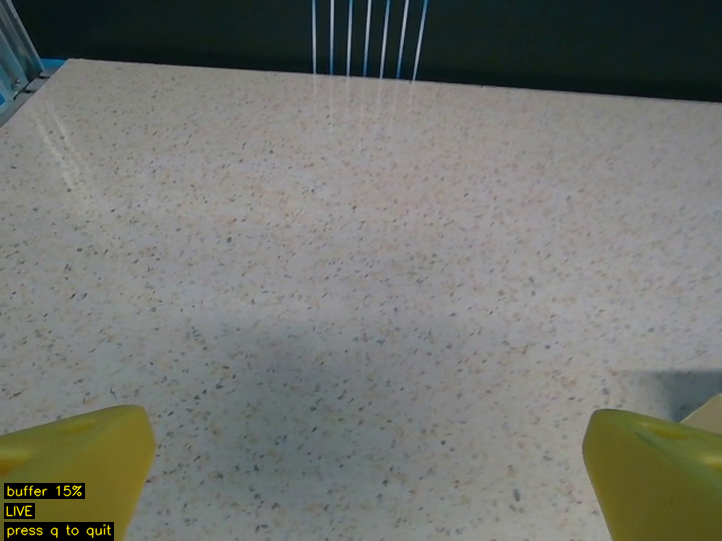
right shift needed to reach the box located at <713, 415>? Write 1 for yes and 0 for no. 1
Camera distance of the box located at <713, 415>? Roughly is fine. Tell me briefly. 214 millimetres from the camera.
